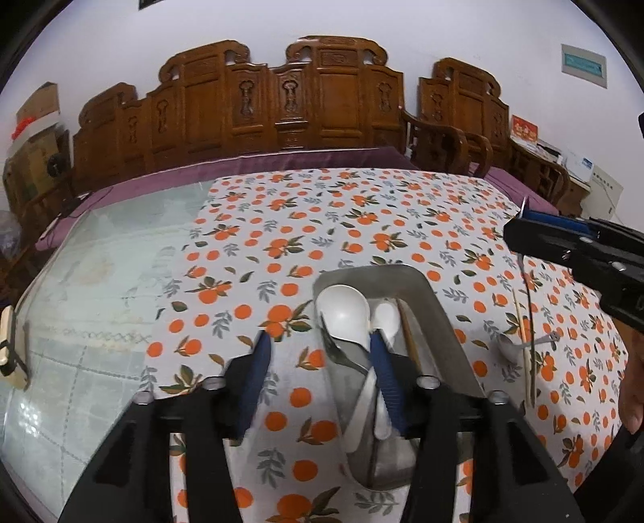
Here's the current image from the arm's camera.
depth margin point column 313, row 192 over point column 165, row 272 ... 0.173 meters
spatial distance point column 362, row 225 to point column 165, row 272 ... 0.339 meters
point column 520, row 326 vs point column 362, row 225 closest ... point column 520, row 326
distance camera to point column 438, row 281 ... 0.322 meters
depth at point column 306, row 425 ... 0.192 meters
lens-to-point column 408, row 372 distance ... 0.087 meters
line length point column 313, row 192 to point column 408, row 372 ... 0.473 meters
